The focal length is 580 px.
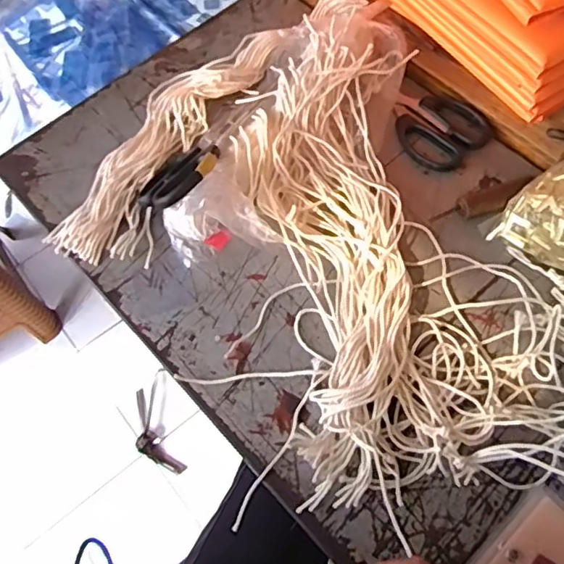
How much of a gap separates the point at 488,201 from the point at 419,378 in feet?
0.545

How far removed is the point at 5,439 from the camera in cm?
129.2

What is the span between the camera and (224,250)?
1.571ft

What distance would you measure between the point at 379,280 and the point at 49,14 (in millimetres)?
1861

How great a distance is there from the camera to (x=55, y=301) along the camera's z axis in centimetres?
140.7

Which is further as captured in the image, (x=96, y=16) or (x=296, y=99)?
(x=96, y=16)

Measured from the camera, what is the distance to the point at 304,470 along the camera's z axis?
1.321 feet

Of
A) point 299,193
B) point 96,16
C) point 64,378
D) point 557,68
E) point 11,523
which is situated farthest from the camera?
point 96,16

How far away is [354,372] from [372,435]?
0.146 feet

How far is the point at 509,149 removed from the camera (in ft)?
1.692

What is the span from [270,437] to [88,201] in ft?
0.837

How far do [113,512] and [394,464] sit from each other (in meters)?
0.974

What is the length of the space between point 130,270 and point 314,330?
15.9cm

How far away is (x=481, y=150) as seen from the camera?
0.517 metres

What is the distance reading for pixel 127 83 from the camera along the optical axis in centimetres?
57.4

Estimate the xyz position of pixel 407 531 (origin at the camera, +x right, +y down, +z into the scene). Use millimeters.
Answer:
(84, 166, 383)

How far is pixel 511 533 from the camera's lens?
350mm

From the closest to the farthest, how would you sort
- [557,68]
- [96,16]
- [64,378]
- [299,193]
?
[557,68], [299,193], [64,378], [96,16]

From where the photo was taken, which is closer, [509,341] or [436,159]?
[509,341]

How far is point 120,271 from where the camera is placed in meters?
0.475

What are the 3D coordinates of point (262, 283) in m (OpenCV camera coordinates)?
(-0.016, 0.001, 0.467)

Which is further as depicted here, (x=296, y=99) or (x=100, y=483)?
(x=100, y=483)

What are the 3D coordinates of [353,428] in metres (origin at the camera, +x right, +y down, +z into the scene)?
(0.049, 0.100, 0.394)
